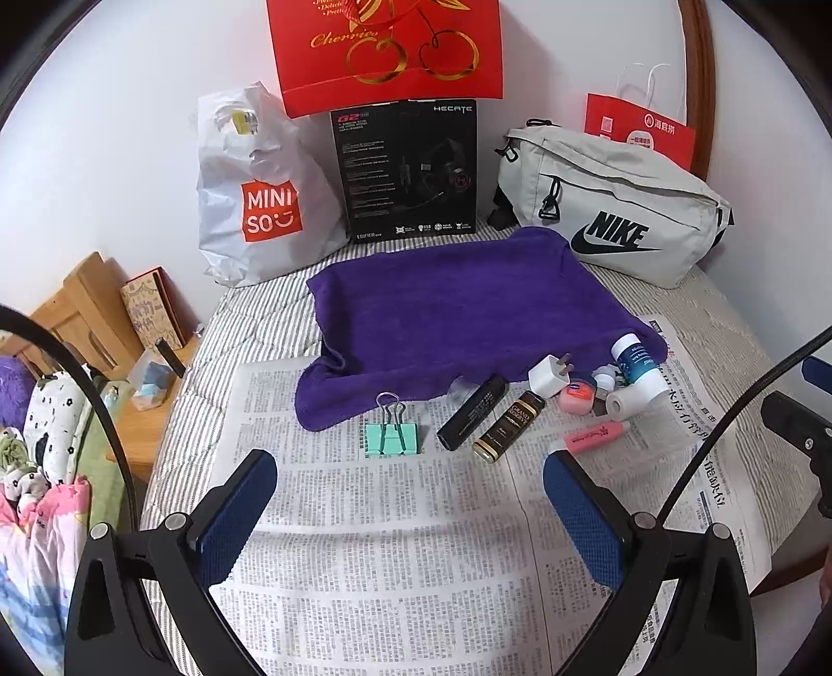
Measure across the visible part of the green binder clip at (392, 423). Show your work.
True span ≈ 4.0 cm
Opposite edges: (365, 425), (413, 422)
Span in pixels = √((413 − 365)² + (425 − 422)²) = 48 px
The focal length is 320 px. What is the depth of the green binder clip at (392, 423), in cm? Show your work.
Distance = focal length × true span / span in pixels = 320 × 4.0 / 48 = 26.7 cm
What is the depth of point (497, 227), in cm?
51.8
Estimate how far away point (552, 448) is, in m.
0.25
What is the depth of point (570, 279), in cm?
38.1
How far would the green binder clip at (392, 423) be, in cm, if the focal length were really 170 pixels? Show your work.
Distance = focal length × true span / span in pixels = 170 × 4.0 / 48 = 14.2 cm
